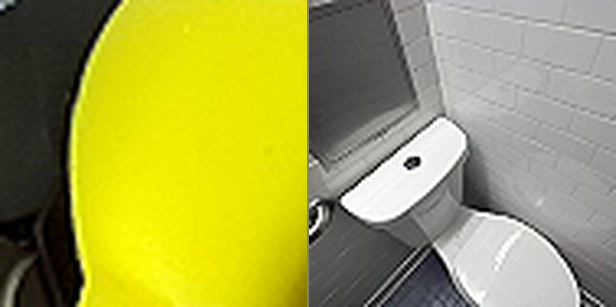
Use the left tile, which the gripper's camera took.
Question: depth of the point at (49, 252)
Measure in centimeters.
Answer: Roughly 35.7cm.

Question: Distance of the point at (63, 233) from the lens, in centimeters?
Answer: Roughly 36.8cm.

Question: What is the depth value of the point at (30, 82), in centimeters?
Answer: Roughly 46.2cm.

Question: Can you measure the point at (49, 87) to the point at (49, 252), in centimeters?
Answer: Roughly 16.3cm.

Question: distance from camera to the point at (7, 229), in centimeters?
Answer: Roughly 48.5cm.

